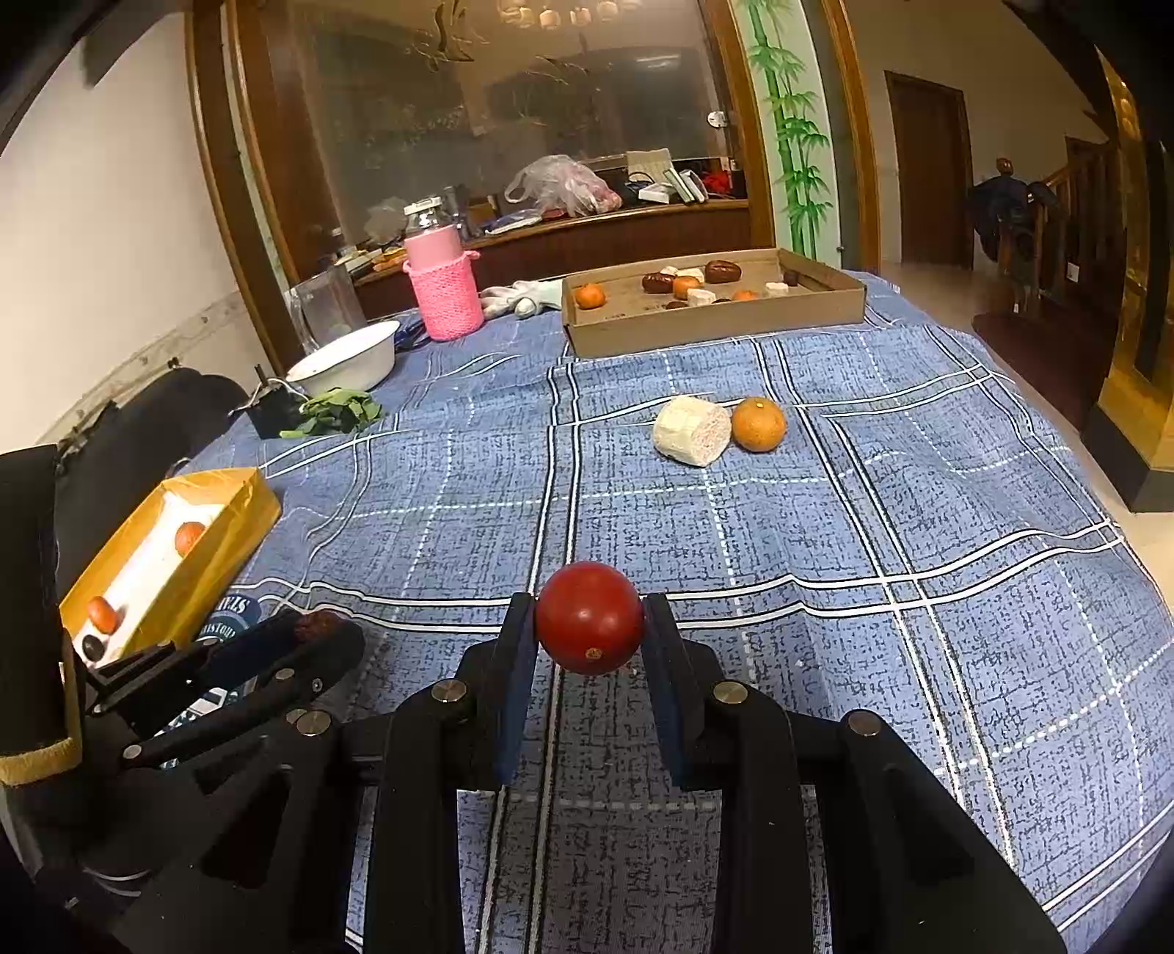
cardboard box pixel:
column 720, row 323
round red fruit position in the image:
column 589, row 617
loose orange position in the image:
column 758, row 424
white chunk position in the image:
column 692, row 430
